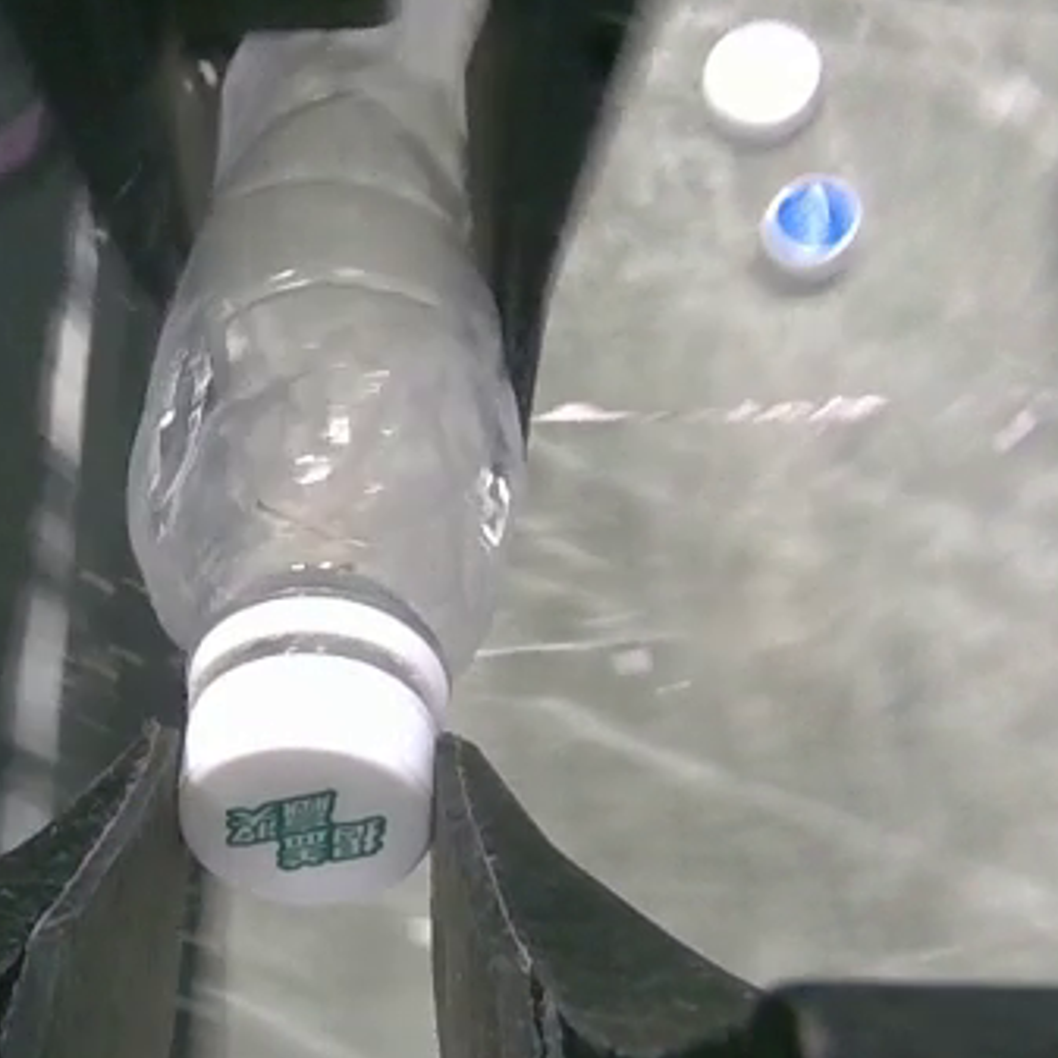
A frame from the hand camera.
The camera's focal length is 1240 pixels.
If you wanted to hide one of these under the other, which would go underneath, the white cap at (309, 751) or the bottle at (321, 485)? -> the white cap
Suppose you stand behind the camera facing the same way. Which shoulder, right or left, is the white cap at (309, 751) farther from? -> right
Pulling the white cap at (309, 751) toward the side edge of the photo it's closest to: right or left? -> left
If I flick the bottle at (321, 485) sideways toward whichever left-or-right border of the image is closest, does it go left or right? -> left
